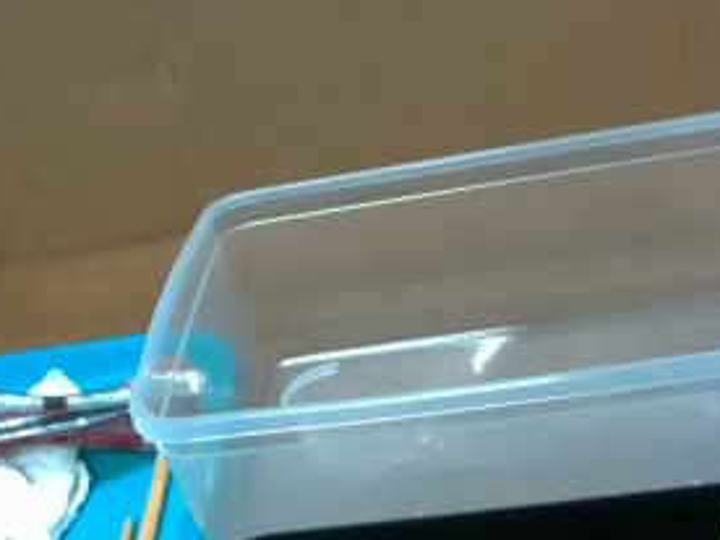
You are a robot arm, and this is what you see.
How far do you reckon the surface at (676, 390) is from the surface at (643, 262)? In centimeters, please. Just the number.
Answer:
18.2
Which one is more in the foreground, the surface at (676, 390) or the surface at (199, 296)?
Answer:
surface at (676, 390)
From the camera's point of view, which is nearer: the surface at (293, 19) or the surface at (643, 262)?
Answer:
surface at (643, 262)
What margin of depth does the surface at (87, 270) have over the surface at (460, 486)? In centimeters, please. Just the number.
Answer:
32.6
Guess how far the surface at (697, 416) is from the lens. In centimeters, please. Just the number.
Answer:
27.3
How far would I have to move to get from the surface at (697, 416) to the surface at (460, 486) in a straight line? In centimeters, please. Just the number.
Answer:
7.8
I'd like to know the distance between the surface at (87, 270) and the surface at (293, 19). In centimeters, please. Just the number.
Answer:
23.5
